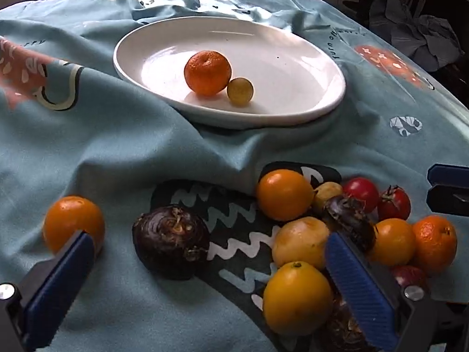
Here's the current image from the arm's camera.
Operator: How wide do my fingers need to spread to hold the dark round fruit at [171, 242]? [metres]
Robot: around 0.043m
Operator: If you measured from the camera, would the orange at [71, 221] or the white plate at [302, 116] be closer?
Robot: the orange
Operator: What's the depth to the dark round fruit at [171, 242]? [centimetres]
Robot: around 14.7cm
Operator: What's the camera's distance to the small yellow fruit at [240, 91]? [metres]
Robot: around 0.258m
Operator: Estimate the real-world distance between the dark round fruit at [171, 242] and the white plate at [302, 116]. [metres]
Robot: around 0.140m
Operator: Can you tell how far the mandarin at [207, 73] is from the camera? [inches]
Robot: around 10.2in
